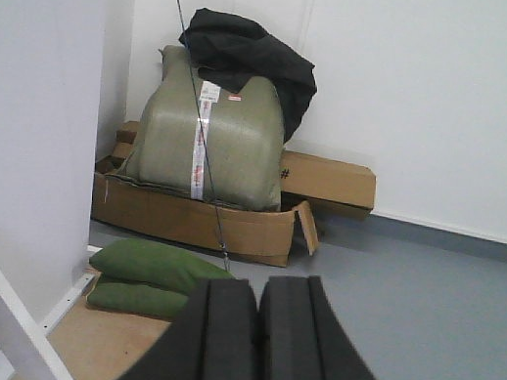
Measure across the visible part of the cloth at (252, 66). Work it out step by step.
Real size ≈ 62.1 cm
Edge pixels: (190, 20), (307, 108)
Size in the image = √((307 − 190)² + (108 − 20)²) = 146 px
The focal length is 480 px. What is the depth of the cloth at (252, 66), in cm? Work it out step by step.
Depth = focal length × real size / size in the image = 480 × 62.1 / 146 = 204.2 cm
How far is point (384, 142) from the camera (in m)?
2.345
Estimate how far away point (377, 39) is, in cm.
219.4
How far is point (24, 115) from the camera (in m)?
1.074
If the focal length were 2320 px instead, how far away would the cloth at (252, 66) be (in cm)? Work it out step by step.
Depth = focal length × real size / size in the image = 2320 × 62.1 / 146 = 986.8 cm
